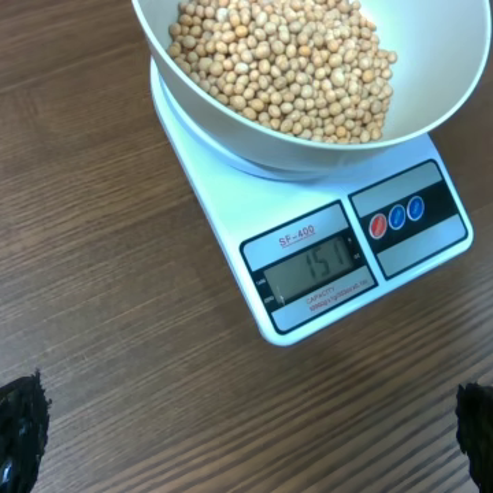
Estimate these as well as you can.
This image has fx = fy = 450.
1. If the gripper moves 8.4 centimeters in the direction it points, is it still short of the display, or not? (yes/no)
Yes
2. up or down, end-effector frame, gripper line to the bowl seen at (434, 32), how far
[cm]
Up by 7.2 centimeters
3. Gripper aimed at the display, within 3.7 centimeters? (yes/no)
No
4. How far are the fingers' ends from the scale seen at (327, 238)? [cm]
16.8 centimeters
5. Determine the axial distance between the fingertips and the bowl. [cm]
19.2 centimeters
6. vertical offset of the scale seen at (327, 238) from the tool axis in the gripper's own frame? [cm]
Down by 3.5 centimeters
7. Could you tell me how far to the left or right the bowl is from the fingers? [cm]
Right by 9.2 centimeters
